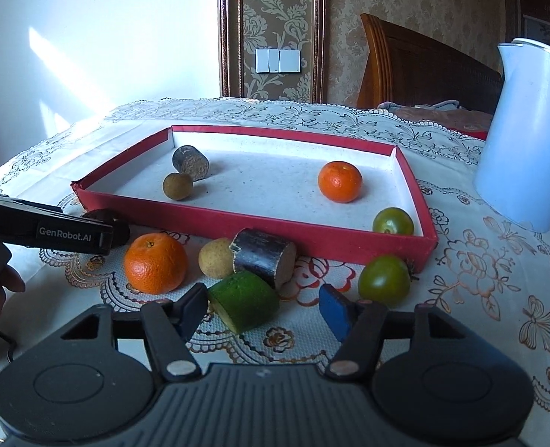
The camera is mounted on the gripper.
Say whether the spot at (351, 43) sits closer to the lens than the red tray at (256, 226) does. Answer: no
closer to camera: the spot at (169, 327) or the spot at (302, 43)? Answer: spot at (169, 327)
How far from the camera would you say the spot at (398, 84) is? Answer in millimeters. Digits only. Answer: 1051
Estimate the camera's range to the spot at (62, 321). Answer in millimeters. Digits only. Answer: 141
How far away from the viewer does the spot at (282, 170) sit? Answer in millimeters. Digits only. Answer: 318
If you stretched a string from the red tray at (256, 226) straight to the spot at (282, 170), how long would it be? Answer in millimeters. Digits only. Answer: 143
